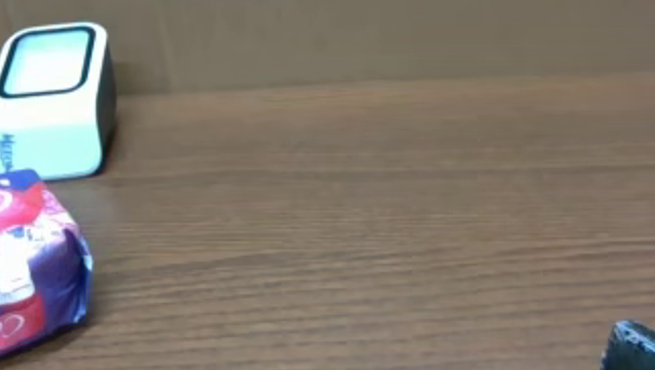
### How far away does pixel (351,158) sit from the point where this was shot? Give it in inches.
20.1 in

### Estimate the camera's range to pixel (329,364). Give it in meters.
0.336 m

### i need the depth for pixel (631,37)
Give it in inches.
24.1 in

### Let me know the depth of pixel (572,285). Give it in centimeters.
37.8 cm

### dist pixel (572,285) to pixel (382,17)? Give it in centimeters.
31.6 cm

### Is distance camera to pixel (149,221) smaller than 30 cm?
No

